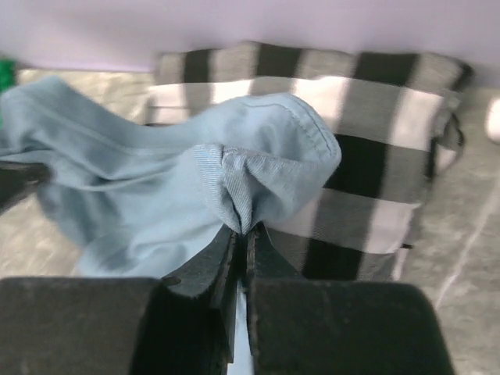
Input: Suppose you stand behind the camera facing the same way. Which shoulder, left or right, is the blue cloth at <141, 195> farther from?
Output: Right.
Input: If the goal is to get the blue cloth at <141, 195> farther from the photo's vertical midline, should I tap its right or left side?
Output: Right.
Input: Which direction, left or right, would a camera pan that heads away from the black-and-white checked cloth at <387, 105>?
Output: Left.
